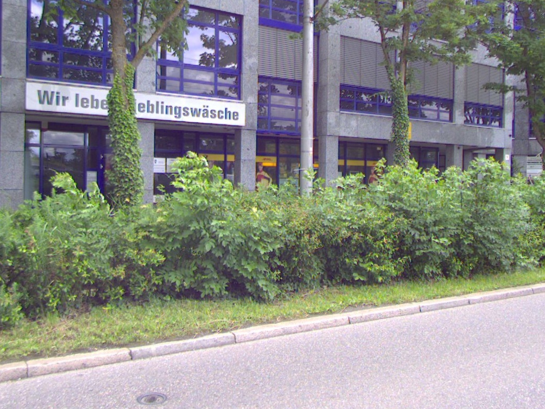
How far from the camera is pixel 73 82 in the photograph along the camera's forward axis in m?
14.0

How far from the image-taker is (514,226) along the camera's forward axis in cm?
898

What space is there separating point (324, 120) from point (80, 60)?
9.08 m

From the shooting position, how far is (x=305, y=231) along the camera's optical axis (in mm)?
6796

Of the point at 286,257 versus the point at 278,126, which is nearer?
the point at 286,257

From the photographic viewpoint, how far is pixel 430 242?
292 inches

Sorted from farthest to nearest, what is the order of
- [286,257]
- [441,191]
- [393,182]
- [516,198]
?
[516,198], [441,191], [393,182], [286,257]

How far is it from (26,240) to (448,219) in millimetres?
5867

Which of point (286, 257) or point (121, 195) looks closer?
point (286, 257)

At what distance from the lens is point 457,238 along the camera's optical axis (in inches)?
328

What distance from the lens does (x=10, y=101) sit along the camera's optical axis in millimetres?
13076

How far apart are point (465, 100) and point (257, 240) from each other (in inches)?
833

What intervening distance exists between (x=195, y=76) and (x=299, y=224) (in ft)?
35.9

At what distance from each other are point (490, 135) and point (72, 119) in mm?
19199

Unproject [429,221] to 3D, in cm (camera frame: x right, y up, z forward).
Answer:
(229, -23, 785)

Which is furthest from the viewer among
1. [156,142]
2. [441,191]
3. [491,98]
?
[491,98]

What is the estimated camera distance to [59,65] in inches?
550

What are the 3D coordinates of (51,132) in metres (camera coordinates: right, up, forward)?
(-7.20, 2.24, 16.26)

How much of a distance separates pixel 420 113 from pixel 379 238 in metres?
16.9

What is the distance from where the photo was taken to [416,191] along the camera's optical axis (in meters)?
7.83

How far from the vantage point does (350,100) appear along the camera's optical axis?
2032 centimetres

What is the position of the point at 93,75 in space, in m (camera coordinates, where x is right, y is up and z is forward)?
(-5.16, 3.57, 14.45)

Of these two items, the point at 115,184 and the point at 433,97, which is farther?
the point at 433,97
